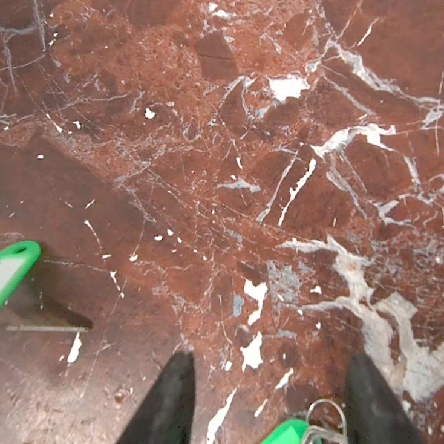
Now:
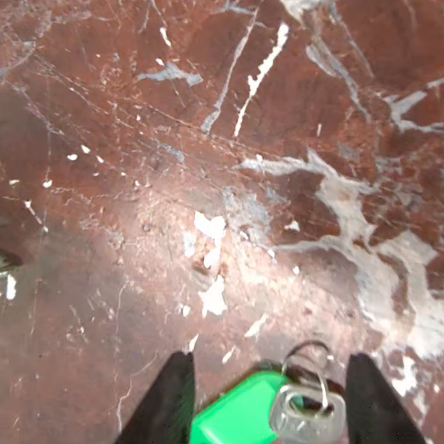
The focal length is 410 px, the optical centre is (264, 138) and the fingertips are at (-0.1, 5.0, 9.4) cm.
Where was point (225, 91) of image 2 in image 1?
[274, 196]
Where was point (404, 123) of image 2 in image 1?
[387, 219]
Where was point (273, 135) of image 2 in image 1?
[304, 225]
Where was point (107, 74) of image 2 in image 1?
[196, 183]
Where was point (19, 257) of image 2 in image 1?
[91, 322]
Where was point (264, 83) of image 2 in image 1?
[299, 192]
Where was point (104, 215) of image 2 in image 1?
[174, 282]
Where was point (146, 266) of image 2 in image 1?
[200, 326]
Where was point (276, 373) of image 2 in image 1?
[301, 421]
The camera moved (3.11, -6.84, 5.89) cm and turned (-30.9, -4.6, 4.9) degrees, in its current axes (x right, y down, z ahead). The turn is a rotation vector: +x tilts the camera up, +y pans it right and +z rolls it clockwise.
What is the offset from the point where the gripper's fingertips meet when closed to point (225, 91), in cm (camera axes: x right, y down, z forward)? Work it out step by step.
In image 1: (274, 196)
Lens distortion: small
With the camera's turn undone = (274, 196) rotated by (30.9, 4.6, -4.9) degrees = (305, -38)
Shift in y = -38 - 91 = -129 px
Pixels from centre = -38 - 138 = -176 px
Depth = (focal length × move down - pixels from centre × move ahead) / shift = (410 × (-6.84) - (-176) × 5.89) / (-129) = (-2804.4 - (-1036.64)) / (-129) = -1767.76 / (-129) = 13.7 cm
Right of the camera ≈ -1.3 cm
Down from the camera ≈ -1.4 cm
Offset = (right, down, depth) - fingertips = (-1.3, -1.4, 13.7) - (-0.1, 5.0, 9.4) = (-1.2, -6.4, 4.3) cm
If I closed now, would that point be between the fingertips? no
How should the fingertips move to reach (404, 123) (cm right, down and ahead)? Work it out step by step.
In image 1: (387, 219)
Lens distortion: small
With the camera's turn undone = (387, 219) rotated by (30.9, 4.6, -4.9) degrees = (429, -24)
Shift in y = -24 - 123 = -147 px
Pixels from centre = -24 - 138 = -162 px
Depth = (focal length × move down - pixels from centre × move ahead) / shift = (410 × (-6.84) - (-162) × 5.89) / (-147) = (-2804.4 - (-954.18)) / (-147) = -1850.22 / (-147) = 12.6 cm
Right of the camera = (x - centre x) × depth / focal length = (404 - 264) × 12.6 / 410 = 4.3 cm
Down from the camera = (y - centre y) × depth / focal length = (123 - 138) × 12.6 / 410 = -0.5 cm
Offset = (right, down, depth) - fingertips = (4.3, -0.5, 12.6) - (-0.1, 5.0, 9.4) = (4.4, -5.5, 3.2) cm
If I closed now, would that point be between the fingertips? no
